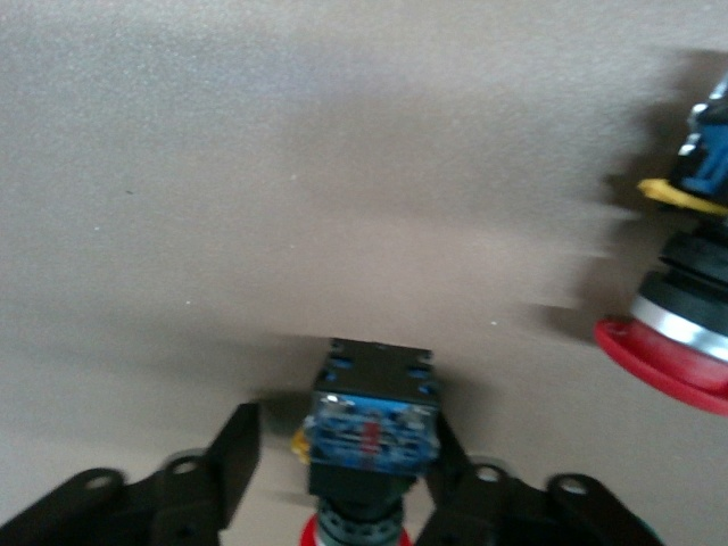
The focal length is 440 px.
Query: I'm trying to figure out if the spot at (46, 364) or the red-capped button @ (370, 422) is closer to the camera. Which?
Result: The red-capped button @ (370, 422)
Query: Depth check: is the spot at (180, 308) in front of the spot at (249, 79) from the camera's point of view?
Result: No
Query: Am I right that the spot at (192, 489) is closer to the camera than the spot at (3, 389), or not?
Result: Yes
